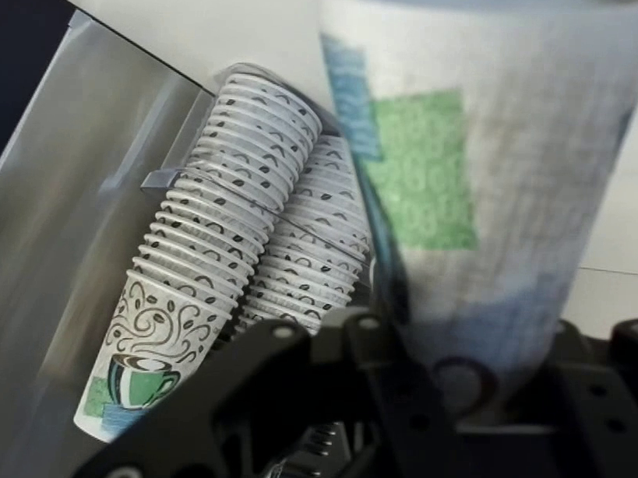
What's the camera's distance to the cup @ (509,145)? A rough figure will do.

9 cm.

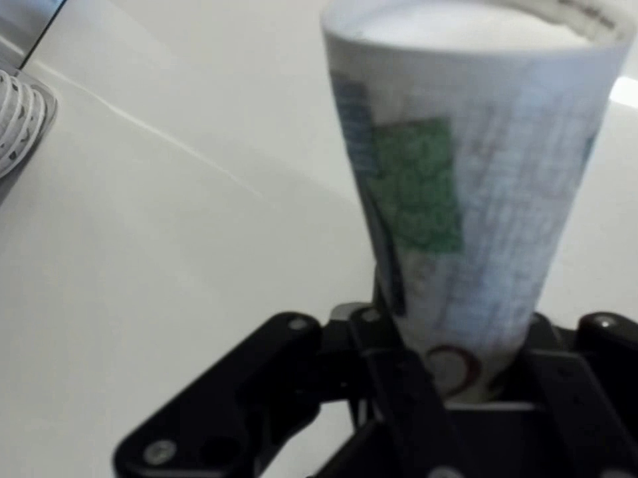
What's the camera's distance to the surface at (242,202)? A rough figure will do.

28 cm.

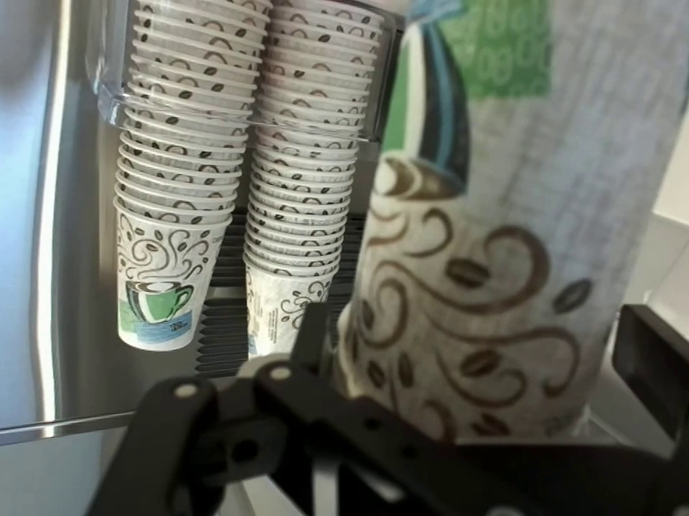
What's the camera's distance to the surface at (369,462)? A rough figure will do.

8 cm.

